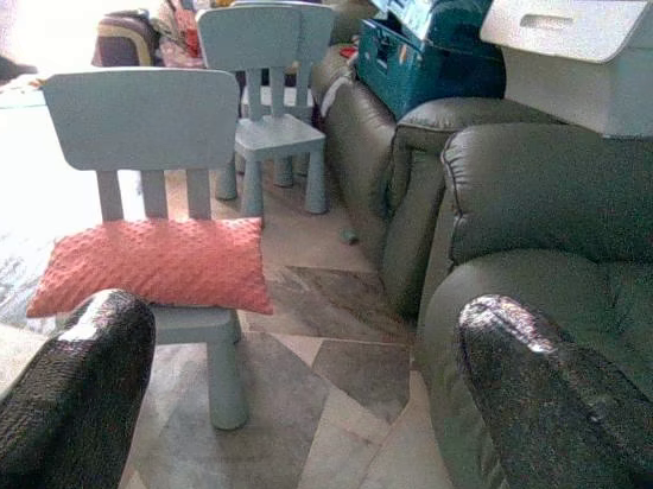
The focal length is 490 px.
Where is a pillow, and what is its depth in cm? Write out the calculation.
Location: (171, 261)
Edge pixels: (46, 268), (261, 266)
Span in the image = √((261 − 46)² + (268 − 266)²) = 215 px
True span ≈ 40.5 cm
Depth = focal length × true span ÷ span in the image = 490 × 40.5 ÷ 215 = 92.3 cm
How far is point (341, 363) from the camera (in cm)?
120.2
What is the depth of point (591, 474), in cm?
6.5
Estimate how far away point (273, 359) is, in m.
1.22
